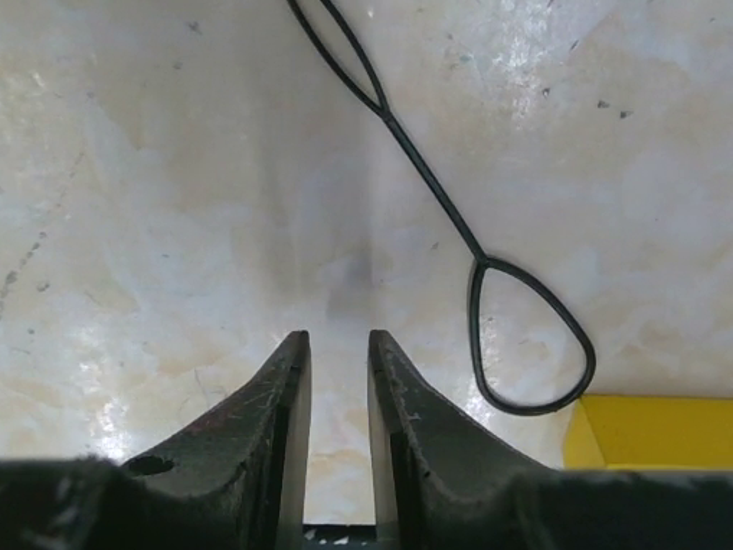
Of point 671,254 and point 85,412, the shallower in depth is point 671,254.
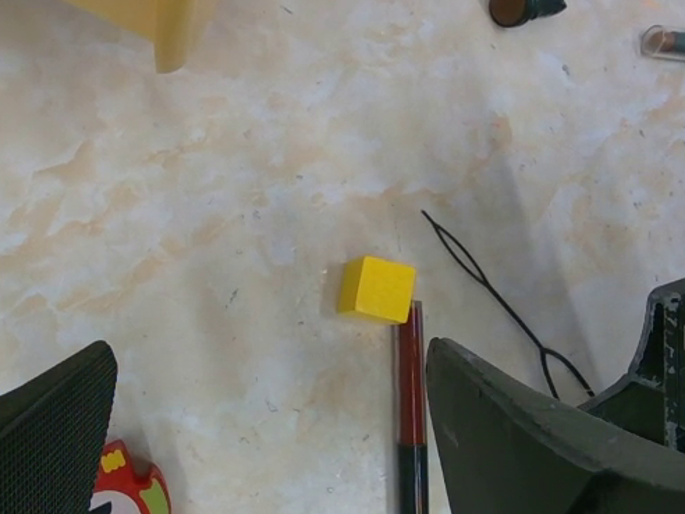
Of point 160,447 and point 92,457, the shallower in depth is point 92,457.
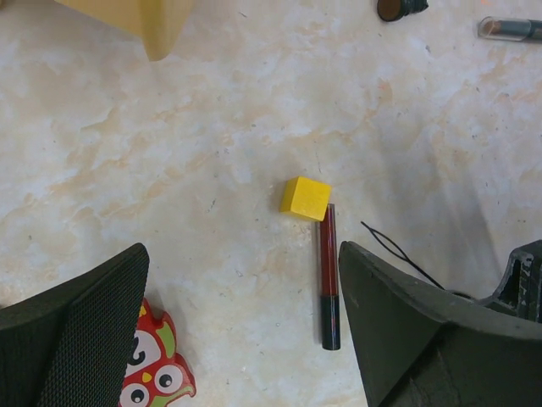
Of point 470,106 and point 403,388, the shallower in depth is point 403,388.
